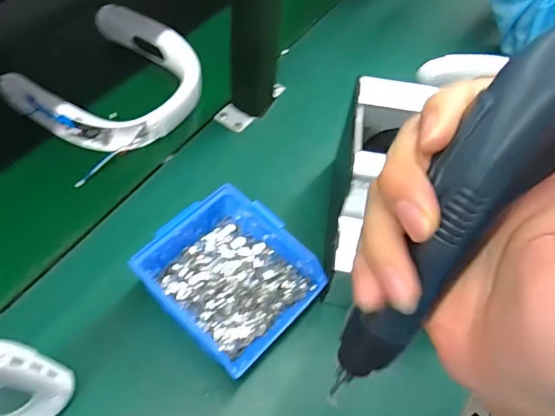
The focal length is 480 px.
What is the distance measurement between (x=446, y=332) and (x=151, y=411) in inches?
11.56

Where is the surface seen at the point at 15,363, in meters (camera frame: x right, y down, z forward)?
(-0.167, 0.098, 0.313)

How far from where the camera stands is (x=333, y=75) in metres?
0.637

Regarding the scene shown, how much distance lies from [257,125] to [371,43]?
21.5cm

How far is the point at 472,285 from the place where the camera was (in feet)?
0.729

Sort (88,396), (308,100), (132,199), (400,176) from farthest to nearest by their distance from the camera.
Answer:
(308,100)
(132,199)
(88,396)
(400,176)

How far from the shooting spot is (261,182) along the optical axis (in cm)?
57.1

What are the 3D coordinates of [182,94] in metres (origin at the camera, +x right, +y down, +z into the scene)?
(-0.119, -0.144, 0.590)

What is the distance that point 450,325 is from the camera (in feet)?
0.752

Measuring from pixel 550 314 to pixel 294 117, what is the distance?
45.5 cm

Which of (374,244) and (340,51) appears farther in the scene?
(340,51)

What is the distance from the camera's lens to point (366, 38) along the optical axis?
0.677 m

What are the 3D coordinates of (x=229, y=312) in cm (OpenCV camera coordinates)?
(-4.4, 9.4, 44.6)

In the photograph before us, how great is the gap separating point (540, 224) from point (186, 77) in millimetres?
496

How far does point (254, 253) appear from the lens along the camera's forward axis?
18.82 inches

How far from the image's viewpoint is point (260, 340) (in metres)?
0.433

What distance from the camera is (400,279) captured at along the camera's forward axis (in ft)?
0.642

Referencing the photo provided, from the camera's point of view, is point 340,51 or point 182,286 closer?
point 182,286

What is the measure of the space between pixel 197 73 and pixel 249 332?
342 mm

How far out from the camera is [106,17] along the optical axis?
25.66 inches

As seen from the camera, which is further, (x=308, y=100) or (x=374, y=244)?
(x=308, y=100)

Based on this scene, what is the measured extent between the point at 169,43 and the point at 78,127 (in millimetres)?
174

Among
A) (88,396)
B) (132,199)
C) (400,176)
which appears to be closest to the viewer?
(400,176)
